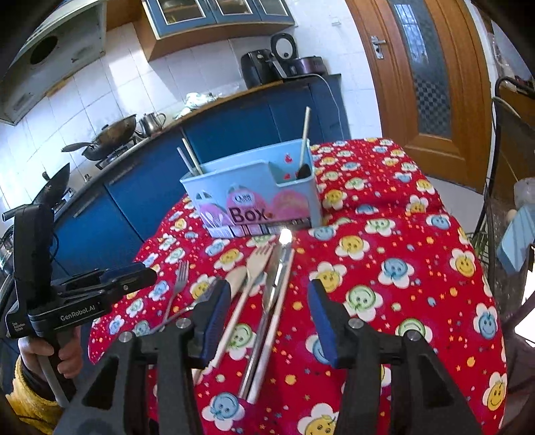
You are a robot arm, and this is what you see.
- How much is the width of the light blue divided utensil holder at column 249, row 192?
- Approx. 12.8 cm.
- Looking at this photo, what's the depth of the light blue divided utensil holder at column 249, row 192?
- Approx. 26.0 cm.
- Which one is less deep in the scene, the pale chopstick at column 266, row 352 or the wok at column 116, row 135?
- The pale chopstick.
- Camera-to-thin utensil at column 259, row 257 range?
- Approx. 25.3 cm.
